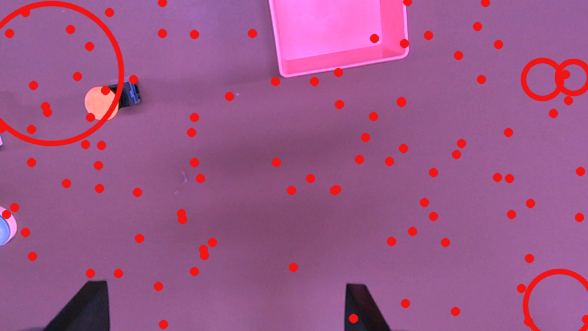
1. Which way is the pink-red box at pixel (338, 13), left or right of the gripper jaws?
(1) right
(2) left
(1) right
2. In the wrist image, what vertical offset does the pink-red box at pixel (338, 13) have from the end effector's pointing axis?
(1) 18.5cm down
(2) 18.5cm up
(2) 18.5cm up
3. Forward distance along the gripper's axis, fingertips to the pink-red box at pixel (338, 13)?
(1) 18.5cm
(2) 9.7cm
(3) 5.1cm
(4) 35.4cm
(4) 35.4cm
